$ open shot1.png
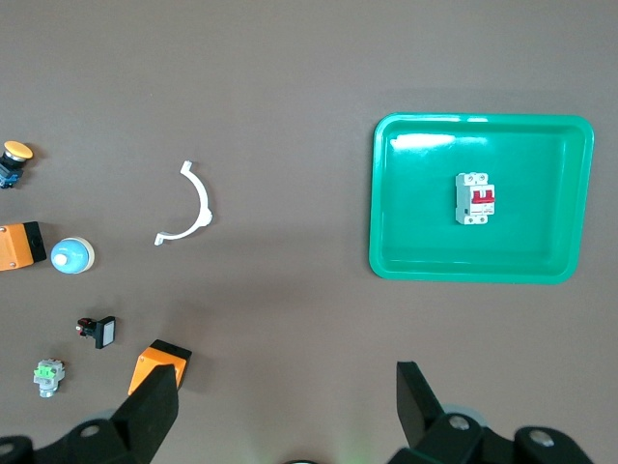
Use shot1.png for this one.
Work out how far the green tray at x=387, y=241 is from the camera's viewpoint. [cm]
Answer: 62.5 cm
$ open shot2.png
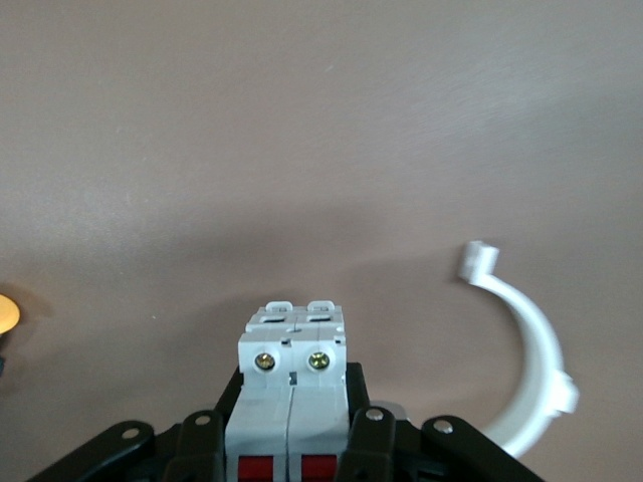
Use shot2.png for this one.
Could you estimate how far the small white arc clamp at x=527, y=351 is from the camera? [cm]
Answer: 22.1 cm
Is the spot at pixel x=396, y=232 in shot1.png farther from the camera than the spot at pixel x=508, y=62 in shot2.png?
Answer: yep
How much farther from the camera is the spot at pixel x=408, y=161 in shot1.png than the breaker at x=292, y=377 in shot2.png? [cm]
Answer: 47.6 cm
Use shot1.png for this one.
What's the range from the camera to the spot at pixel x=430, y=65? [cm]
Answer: 57.9 cm
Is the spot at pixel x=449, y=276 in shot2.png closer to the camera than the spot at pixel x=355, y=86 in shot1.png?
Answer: yep
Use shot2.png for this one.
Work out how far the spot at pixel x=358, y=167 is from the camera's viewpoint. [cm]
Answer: 21.4 cm
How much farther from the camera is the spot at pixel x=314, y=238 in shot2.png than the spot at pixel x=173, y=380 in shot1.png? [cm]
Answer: 7.5 cm
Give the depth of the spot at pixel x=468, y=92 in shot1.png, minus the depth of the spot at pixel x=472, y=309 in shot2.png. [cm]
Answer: 35.9 cm
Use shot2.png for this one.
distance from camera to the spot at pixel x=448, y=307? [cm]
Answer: 22.3 cm
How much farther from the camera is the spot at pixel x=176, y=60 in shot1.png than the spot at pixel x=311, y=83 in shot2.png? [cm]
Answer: 39.1 cm
